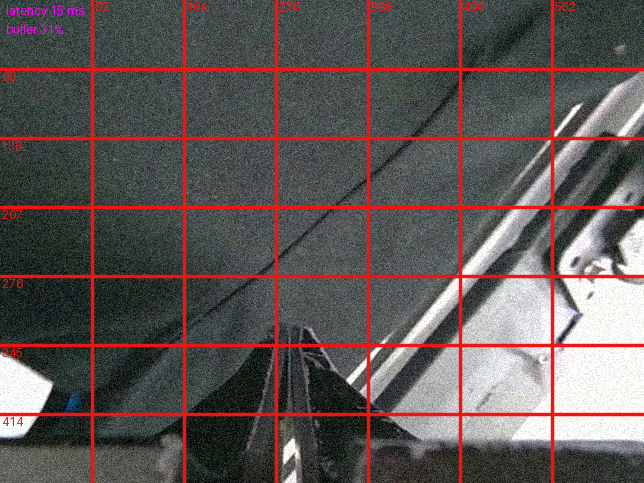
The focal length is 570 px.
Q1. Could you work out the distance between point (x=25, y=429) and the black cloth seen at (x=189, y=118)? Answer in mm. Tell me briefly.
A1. Best guess: 94 mm.

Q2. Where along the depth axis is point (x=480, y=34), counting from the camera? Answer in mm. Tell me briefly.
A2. Roughly 190 mm.

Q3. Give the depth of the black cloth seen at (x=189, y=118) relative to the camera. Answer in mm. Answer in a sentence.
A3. The black cloth seen at (x=189, y=118) sits about 139 mm away.

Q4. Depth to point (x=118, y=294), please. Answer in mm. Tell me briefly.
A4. Maybe 151 mm.

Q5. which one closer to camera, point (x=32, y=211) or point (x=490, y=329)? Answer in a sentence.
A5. I'd say point (x=32, y=211).

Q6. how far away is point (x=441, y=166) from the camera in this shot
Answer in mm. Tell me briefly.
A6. Roughly 202 mm.

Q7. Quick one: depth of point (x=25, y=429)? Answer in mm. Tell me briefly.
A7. Somewhere near 151 mm.

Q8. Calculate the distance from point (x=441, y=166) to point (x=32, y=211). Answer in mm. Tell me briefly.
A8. Best guess: 130 mm.

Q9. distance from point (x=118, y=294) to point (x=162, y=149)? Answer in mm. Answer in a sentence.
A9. They're about 41 mm apart.

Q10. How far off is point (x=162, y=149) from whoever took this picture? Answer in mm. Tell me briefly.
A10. Maybe 139 mm.

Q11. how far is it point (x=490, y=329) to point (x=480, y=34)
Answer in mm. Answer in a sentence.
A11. It's about 147 mm.

